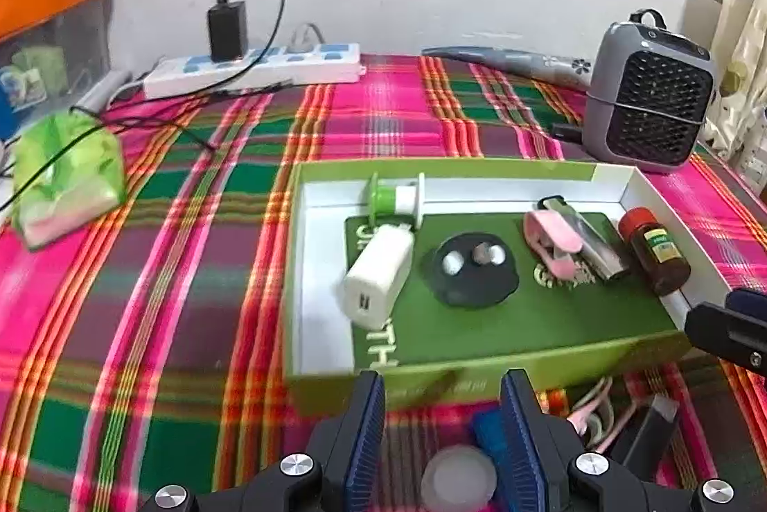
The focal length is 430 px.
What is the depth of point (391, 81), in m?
0.434
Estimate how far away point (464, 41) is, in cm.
60.8
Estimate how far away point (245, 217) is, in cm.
25.0
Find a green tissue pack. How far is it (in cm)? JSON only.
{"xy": [76, 187], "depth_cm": 20.6}
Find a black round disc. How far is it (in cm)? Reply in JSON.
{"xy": [488, 284], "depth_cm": 21.7}
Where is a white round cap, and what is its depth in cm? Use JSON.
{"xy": [461, 479], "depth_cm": 14.3}
